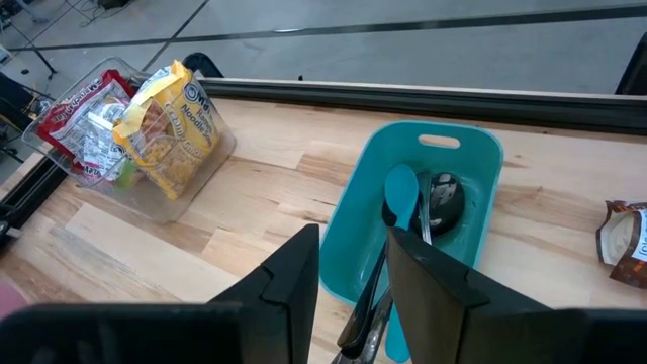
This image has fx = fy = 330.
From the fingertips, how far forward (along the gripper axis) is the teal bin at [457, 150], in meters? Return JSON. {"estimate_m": 0.169}
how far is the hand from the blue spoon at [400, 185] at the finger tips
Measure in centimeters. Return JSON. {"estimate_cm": 19.0}
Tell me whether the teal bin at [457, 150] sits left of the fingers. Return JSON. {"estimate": false}
